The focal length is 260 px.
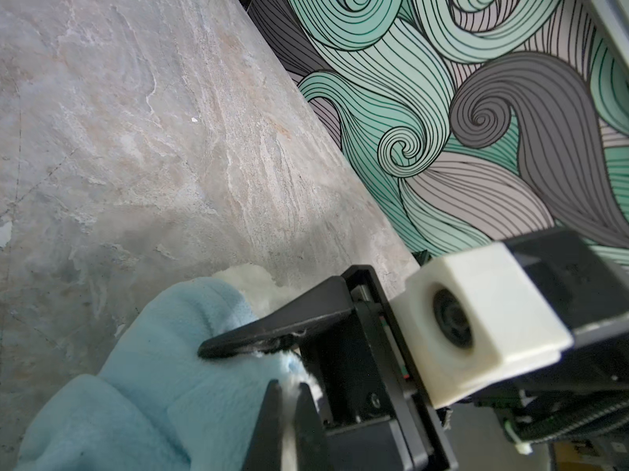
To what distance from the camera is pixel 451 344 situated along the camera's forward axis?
8.7 cm

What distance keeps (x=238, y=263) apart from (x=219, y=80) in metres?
0.305

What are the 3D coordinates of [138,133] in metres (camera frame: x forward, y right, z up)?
(0.293, -0.208, 0.113)

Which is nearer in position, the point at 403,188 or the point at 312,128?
the point at 312,128

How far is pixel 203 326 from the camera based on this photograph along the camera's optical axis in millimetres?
127

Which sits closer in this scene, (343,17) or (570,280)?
(570,280)

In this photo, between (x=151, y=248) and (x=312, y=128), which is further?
(x=312, y=128)

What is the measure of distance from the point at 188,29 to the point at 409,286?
0.533 m

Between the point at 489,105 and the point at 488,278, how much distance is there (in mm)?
595

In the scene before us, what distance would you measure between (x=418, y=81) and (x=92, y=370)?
2.205 feet

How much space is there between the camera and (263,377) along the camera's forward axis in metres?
0.106

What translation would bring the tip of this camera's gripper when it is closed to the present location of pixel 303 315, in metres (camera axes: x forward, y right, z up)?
(0.038, 0.006, 0.016)

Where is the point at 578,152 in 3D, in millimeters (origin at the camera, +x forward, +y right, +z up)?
(524, 455, 135)

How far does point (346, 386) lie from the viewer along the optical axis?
140mm

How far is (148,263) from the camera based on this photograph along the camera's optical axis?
246 millimetres

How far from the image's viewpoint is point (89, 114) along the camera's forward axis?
262mm

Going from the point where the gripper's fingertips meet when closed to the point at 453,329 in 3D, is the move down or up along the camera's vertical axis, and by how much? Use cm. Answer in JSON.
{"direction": "up", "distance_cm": 2.6}

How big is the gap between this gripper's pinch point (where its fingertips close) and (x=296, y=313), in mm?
41

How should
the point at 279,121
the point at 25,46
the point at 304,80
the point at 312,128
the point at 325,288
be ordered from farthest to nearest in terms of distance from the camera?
1. the point at 304,80
2. the point at 312,128
3. the point at 279,121
4. the point at 25,46
5. the point at 325,288

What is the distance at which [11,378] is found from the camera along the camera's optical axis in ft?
0.511

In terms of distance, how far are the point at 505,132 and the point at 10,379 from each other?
2.443 feet

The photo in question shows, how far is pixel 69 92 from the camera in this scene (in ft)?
0.842

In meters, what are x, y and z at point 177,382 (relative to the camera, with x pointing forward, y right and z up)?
(0.109, -0.061, -0.061)

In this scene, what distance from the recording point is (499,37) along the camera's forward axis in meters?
0.503

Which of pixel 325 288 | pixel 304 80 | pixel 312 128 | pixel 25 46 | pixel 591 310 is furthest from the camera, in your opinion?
pixel 304 80

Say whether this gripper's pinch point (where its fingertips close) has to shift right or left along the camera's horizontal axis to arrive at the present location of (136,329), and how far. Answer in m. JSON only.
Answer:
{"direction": "left", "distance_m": 0.079}

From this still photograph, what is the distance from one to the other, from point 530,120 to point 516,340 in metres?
0.611
